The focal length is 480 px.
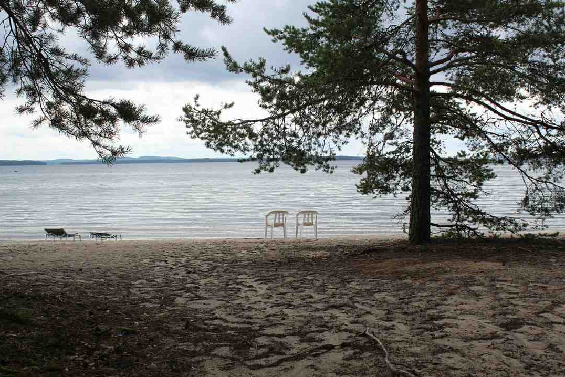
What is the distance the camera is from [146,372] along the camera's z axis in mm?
3160

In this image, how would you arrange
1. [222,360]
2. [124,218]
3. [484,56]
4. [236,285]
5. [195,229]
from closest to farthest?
[222,360] → [236,285] → [484,56] → [195,229] → [124,218]

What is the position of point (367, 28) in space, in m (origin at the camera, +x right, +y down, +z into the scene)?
(1.25, -2.37, 7.15)

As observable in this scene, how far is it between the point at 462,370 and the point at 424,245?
232 inches

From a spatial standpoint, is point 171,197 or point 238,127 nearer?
point 238,127

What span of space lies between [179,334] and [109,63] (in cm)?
332

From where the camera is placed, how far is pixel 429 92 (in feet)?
28.7

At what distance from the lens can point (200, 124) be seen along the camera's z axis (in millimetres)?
9180

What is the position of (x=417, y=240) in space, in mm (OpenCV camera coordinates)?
(2526, 970, 9063)

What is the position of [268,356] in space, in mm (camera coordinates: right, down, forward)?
(-100, 1203, 3465)

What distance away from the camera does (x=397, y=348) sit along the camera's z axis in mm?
3490

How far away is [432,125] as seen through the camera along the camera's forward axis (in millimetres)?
9461

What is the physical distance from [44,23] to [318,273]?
4.65 m

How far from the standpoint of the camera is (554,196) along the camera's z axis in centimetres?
868

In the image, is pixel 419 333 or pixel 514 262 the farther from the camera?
pixel 514 262

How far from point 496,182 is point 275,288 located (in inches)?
1928

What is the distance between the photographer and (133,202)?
36.1m

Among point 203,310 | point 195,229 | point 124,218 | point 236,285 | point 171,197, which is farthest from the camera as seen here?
point 171,197

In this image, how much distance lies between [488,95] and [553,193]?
2.20 metres

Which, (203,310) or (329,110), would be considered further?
(329,110)

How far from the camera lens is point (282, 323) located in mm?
4301

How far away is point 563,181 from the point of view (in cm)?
5531

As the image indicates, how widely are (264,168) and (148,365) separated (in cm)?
607
